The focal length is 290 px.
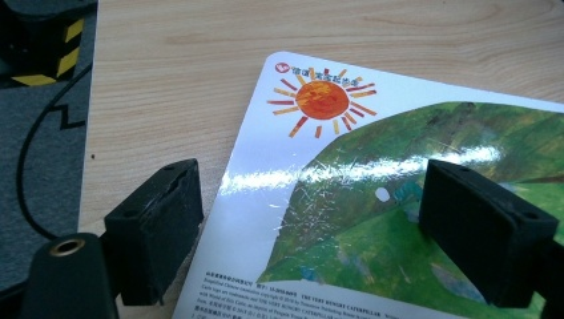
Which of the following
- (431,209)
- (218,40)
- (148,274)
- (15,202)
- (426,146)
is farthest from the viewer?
(15,202)

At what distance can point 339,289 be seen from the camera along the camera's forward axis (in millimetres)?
96

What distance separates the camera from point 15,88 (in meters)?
0.854

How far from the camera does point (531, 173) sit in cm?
11.9

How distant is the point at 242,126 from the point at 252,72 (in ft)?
0.147

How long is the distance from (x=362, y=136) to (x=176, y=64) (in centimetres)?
10.4

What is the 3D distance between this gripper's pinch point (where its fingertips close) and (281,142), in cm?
1.9

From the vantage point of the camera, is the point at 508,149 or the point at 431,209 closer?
the point at 431,209

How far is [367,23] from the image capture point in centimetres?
17.6

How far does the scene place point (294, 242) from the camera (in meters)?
0.093

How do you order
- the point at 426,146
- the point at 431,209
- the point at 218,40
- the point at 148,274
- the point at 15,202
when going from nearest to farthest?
the point at 148,274, the point at 431,209, the point at 426,146, the point at 218,40, the point at 15,202

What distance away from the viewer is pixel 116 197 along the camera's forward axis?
11.8 centimetres

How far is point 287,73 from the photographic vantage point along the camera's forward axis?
135mm

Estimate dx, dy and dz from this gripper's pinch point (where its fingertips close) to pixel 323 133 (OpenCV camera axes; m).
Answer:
(0.008, -0.018, 0.009)

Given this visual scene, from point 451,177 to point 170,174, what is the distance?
3.07 inches

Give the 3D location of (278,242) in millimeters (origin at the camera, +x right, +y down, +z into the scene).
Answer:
(-1, 27, 94)

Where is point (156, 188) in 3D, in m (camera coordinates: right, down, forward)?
(-0.032, 0.007, 0.074)

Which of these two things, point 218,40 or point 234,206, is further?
point 218,40

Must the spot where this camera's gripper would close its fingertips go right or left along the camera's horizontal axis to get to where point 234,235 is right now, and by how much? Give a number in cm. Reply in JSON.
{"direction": "left", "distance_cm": 2.5}

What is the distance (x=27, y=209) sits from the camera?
69.4 cm

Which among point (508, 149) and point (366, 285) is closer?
point (366, 285)

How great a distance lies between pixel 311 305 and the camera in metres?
0.094

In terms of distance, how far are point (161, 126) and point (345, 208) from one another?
0.295ft

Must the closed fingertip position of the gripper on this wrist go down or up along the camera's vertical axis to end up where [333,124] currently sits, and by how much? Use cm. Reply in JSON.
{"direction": "up", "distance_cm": 2.3}

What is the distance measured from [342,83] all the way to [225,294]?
3.94 inches

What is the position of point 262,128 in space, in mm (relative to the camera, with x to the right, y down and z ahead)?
(-8, -13, 122)

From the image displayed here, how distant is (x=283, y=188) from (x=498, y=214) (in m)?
0.067
